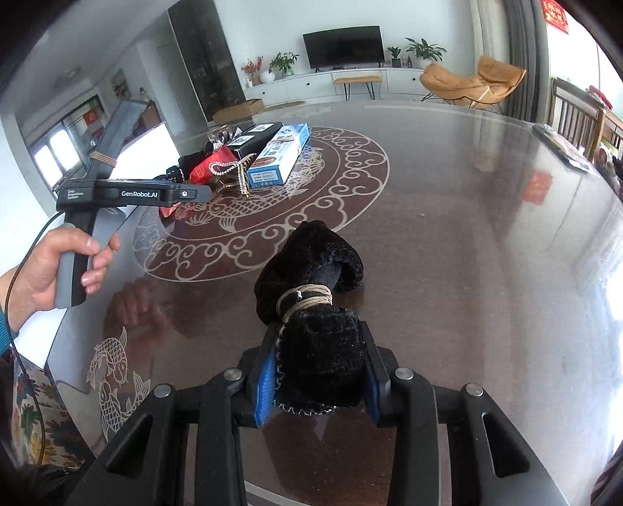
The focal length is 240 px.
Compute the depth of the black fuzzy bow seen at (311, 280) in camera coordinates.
About 12.2 cm.
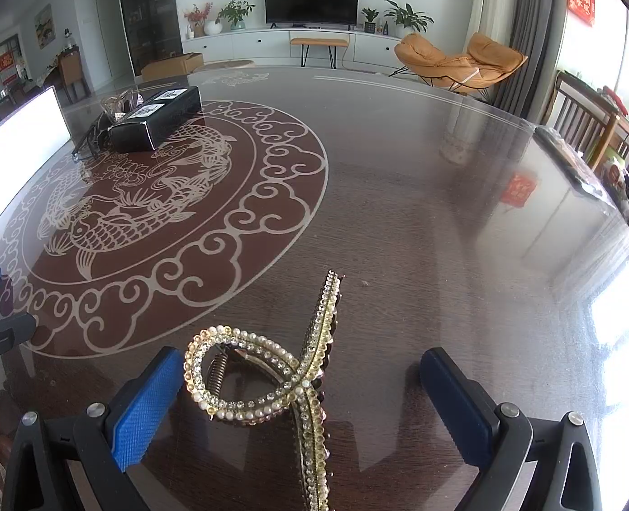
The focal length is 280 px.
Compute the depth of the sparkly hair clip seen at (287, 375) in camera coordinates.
About 10.8 cm.
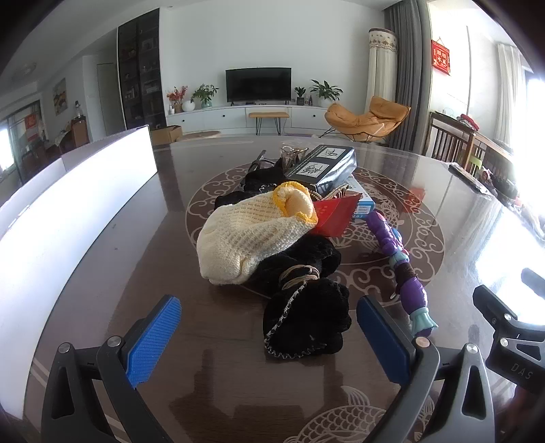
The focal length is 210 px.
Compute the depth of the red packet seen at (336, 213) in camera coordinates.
About 13.3 cm.
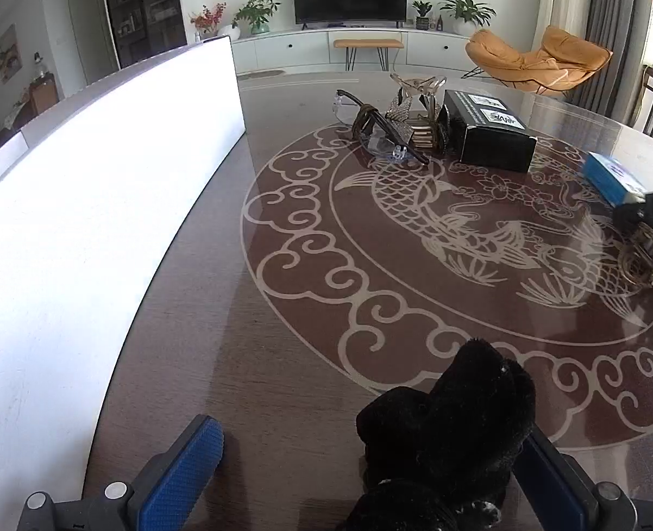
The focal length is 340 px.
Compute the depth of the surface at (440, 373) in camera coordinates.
About 11.5 cm.
